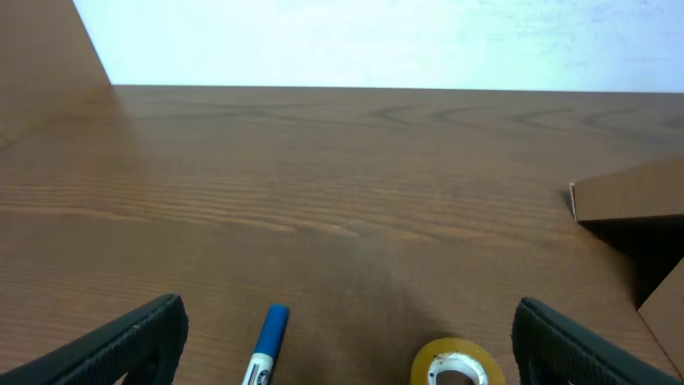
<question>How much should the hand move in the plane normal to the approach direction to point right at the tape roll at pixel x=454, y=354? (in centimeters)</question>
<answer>7.0 centimeters to the right and 11.6 centimeters down.</answer>
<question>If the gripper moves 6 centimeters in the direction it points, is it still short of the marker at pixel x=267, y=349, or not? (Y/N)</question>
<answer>Y.</answer>
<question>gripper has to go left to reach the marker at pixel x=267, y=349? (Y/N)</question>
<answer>Y.</answer>
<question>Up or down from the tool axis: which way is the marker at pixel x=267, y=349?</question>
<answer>Down.</answer>
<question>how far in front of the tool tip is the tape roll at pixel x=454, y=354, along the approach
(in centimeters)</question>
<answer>Roughly 8.1 centimeters.</answer>
